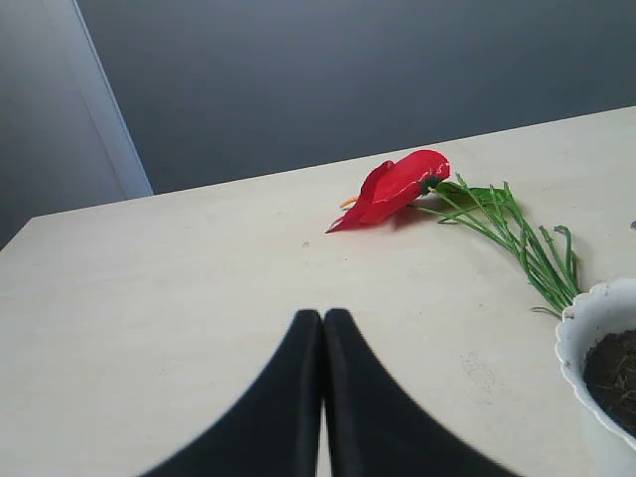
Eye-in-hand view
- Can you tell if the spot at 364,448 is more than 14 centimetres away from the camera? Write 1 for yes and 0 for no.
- 0
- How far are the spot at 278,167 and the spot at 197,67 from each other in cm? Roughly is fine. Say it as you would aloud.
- twenty-seven centimetres
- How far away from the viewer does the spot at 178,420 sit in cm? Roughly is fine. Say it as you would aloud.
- thirty-six centimetres
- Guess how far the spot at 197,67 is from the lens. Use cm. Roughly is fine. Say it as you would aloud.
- ninety-eight centimetres
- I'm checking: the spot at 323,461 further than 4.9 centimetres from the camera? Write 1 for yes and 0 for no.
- 1
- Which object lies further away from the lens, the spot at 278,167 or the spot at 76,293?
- the spot at 278,167
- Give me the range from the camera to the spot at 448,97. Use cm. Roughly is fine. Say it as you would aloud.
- one hundred five centimetres
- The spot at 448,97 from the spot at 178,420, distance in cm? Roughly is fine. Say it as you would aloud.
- eighty-nine centimetres
